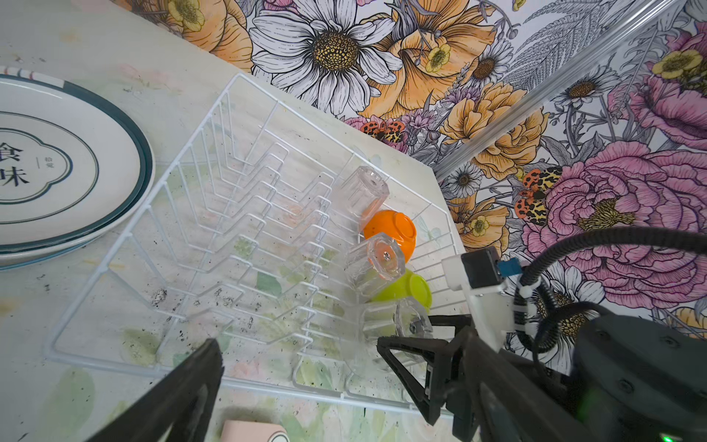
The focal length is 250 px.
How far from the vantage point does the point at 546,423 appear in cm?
6.0

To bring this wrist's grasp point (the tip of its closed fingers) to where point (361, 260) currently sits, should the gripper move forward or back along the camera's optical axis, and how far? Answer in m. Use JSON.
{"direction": "forward", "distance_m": 0.248}

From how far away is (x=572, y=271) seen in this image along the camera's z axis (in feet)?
2.001

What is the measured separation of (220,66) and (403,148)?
573 millimetres

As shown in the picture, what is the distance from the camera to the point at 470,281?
0.228m

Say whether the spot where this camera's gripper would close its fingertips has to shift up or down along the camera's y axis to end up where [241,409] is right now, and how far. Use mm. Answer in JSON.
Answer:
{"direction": "down", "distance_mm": 144}

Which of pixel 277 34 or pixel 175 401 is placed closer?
pixel 175 401

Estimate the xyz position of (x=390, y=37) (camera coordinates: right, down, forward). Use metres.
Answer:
(0.102, -0.366, 0.552)

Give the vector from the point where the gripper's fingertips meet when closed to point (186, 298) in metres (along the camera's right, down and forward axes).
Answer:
(-0.167, 0.034, 0.169)

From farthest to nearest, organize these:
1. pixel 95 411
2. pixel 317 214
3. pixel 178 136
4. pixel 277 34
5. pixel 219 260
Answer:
pixel 277 34 → pixel 317 214 → pixel 178 136 → pixel 219 260 → pixel 95 411

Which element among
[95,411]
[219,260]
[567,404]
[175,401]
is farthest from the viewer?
[219,260]

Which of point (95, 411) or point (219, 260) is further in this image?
point (219, 260)

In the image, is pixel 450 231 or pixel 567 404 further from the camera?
pixel 450 231

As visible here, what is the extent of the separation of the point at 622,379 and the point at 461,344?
101 mm

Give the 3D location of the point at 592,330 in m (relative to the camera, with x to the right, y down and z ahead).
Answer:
(0.151, 0.067, 0.151)

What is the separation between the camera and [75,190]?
0.246 meters

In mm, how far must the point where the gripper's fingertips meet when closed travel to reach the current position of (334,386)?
290

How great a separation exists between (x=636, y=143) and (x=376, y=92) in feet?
1.986

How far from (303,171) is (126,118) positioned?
0.881 feet

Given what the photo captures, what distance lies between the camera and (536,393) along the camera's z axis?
6.7 cm

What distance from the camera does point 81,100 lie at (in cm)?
27.8

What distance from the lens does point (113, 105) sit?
0.295 meters

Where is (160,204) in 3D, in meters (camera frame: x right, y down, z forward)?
(-0.231, -0.010, 0.311)

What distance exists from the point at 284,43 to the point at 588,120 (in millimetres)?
773

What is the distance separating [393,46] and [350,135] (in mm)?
214

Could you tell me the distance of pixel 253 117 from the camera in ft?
1.596

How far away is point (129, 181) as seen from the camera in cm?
27.0
